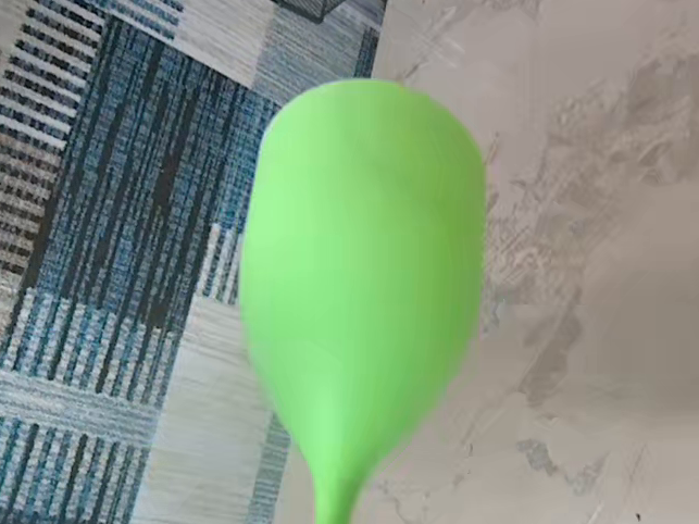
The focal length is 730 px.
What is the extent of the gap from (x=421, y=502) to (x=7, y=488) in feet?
1.203

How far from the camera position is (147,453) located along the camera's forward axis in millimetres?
702

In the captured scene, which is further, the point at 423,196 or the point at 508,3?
the point at 508,3

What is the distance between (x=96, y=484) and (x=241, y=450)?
13.8 centimetres

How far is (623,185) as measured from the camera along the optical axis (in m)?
0.430

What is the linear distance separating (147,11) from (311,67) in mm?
176

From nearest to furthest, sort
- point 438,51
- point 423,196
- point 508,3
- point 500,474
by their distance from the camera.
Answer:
1. point 423,196
2. point 500,474
3. point 508,3
4. point 438,51

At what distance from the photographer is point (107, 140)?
72.2 cm

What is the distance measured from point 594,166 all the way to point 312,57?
45.8 centimetres

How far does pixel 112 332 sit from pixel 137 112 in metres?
0.196

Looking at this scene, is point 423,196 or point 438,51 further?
point 438,51

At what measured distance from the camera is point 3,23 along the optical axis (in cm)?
69.0

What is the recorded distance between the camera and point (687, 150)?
0.396m

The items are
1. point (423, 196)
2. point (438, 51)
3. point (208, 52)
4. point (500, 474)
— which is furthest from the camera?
point (208, 52)

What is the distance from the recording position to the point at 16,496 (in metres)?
0.647

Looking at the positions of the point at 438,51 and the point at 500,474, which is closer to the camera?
the point at 500,474

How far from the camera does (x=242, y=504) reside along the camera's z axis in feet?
2.430

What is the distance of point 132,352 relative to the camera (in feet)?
2.324

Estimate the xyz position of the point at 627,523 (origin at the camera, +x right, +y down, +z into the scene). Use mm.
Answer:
(142, 125, 350)

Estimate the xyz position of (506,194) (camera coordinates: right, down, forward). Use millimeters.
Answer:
(115, -44, 526)

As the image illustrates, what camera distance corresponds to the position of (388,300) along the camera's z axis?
206 mm

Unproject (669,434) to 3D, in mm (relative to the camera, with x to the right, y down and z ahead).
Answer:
(161, 81, 347)

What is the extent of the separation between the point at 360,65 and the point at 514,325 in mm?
483
